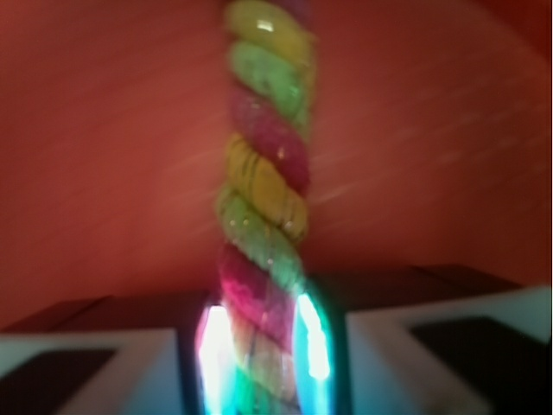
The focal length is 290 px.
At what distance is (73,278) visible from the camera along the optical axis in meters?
0.08

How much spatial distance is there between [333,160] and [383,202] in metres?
0.02

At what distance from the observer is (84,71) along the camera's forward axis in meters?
0.08

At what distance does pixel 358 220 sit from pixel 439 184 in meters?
0.02

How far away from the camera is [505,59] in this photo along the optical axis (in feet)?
0.23

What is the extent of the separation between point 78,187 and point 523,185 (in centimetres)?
12.5

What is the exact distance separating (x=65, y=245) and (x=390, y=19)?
0.11 meters

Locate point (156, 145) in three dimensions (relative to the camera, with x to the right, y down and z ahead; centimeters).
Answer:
(-2.9, -1.8, 7.8)

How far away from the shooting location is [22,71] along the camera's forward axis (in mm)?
76

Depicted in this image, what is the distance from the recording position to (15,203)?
76 millimetres

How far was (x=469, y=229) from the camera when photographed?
0.07 m

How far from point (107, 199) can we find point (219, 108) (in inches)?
1.56

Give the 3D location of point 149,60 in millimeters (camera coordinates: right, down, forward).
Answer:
(-32, -42, 77)

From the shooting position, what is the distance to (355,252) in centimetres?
7.6

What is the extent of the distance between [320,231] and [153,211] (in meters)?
0.05

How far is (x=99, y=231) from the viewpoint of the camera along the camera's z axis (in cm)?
7.7

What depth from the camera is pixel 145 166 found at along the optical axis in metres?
0.08

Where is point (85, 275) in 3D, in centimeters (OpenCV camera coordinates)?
(-4.9, 1.8, 7.7)
